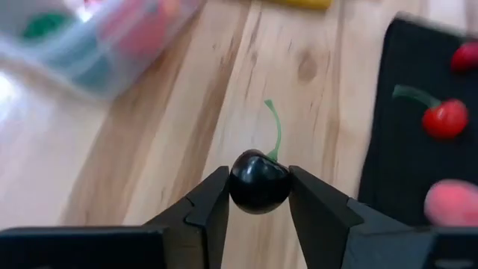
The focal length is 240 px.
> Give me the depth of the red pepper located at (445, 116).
approx. 187 millimeters
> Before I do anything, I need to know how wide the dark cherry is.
approx. 25 millimeters
